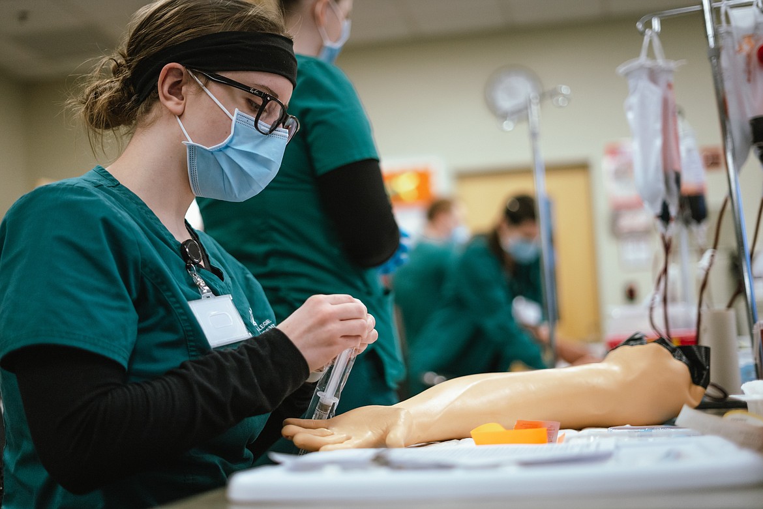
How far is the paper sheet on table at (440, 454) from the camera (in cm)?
64.6
